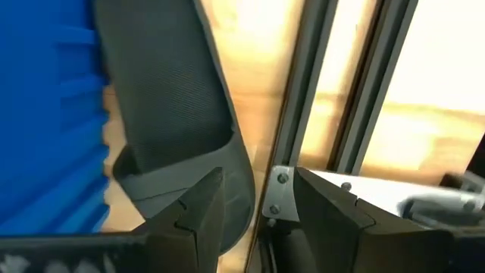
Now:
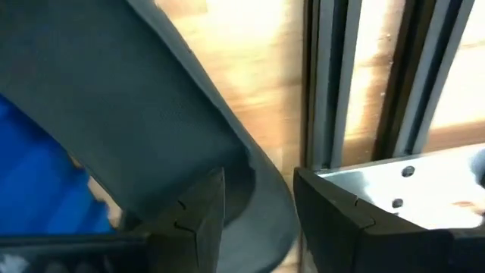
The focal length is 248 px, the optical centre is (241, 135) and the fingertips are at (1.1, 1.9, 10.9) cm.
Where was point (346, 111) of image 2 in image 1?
[306, 124]
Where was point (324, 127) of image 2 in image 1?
[290, 131]
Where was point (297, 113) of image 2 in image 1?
[274, 119]
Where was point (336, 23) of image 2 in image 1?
[309, 59]
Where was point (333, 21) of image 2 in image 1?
[307, 57]
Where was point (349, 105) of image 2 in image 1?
[309, 121]
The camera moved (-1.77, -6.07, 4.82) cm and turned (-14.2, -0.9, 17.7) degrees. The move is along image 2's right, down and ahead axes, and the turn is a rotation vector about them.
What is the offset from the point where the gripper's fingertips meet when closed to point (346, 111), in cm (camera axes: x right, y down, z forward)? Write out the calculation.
In image 1: (306, 124)
Lens distortion: small
With the camera's turn undone = (306, 124) rotated by (14.2, 0.9, -17.7) degrees = (297, 40)
Disparity in y = 40 − 111 = -71 px
Pixels from centre = 40 − 135 = -95 px
Depth = (focal length × move down − pixels from centre × move ahead) / disparity = (248 × (-6.07) − (-95) × 4.82) / (-71) = (-1505.36 − (-457.9)) / (-71) = -1047.46 / (-71) = 14.8 cm
Right of the camera = (x − centre x) × depth / focal length = (346 − 241) × 14.8 / 248 = 6.3 cm
Down from the camera = (y − centre y) × depth / focal length = (111 − 135) × 14.8 / 248 = -1.4 cm
From the fingertips = (right, down, depth) − fingertips = (6.3, -1.4, 14.8) − (1.1, 1.9, 10.9) = (5.2, -3.3, 3.9) cm
Between the fingers? no
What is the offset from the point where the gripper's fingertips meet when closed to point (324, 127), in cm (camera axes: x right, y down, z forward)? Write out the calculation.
In image 1: (290, 131)
Lens distortion: small
With the camera's turn undone = (290, 131) rotated by (14.2, 0.9, -17.7) degrees = (283, 53)
Disparity in y = 53 − 127 = -74 px
Pixels from centre = 53 − 135 = -82 px
Depth = (focal length × move down − pixels from centre × move ahead) / disparity = (248 × (-6.07) − (-82) × 4.82) / (-74) = (-1505.36 − (-395.24)) / (-74) = -1110.12 / (-74) = 15.0 cm
Right of the camera = (x − centre x) × depth / focal length = (324 − 241) × 15.0 / 248 = 5.0 cm
Down from the camera = (y − centre y) × depth / focal length = (127 − 135) × 15.0 / 248 = -0.5 cm
From the fingertips = (right, down, depth) − fingertips = (5.0, -0.5, 15.0) − (1.1, 1.9, 10.9) = (3.9, -2.4, 4.1) cm
Between the fingers? no
